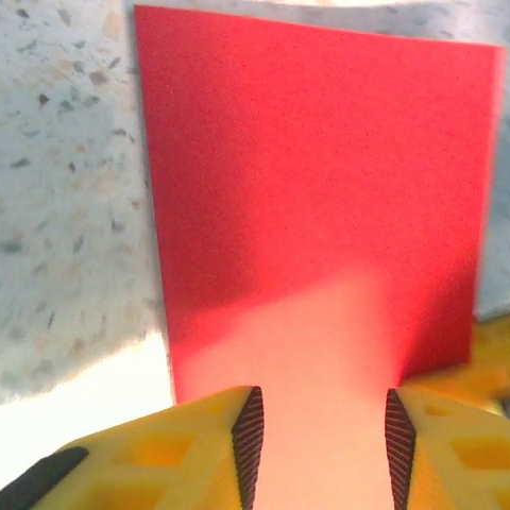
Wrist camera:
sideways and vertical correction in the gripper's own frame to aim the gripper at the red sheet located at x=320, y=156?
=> Left by 0.2 cm, up by 4.5 cm.
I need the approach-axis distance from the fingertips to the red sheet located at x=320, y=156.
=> 4.6 cm.
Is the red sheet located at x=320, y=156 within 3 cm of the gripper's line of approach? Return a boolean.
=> False
